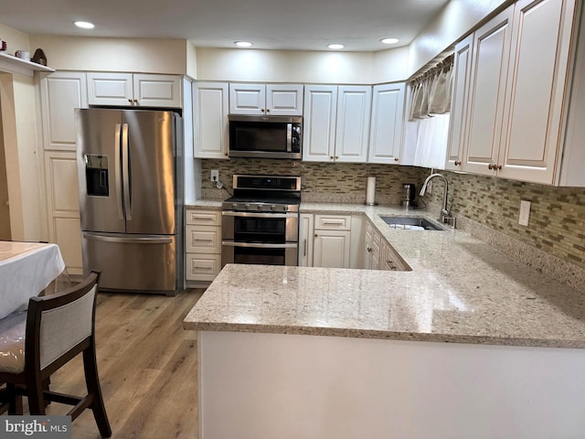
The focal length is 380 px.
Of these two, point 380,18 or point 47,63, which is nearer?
point 380,18

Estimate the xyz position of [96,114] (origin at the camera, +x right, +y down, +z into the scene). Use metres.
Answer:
(-1.74, -0.93, 3.35)

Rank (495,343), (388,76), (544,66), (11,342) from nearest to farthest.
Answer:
(495,343), (544,66), (11,342), (388,76)

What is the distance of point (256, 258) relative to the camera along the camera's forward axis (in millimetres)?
3699

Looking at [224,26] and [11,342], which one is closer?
[11,342]

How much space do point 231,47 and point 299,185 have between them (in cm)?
153

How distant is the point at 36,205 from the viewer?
370 cm

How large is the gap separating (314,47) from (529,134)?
8.57 ft

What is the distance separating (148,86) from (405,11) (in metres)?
2.35

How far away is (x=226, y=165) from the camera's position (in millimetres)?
4168

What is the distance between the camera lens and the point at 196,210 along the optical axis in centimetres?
371

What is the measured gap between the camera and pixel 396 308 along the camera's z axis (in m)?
1.30

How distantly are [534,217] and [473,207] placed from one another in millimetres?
730

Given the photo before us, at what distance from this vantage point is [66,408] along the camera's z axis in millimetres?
2037

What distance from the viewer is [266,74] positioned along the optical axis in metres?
3.74

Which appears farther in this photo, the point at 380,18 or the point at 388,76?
the point at 388,76

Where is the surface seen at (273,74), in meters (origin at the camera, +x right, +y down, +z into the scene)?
(-0.19, -1.44, 3.74)

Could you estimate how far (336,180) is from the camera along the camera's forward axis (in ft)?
13.6

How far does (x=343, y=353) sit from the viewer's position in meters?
1.19

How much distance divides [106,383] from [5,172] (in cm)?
252

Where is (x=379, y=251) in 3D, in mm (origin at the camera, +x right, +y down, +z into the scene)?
(643, 232, 2779)

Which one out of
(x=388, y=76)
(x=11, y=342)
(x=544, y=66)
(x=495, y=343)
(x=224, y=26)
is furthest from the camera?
(x=388, y=76)

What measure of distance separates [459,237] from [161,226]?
2.54 meters
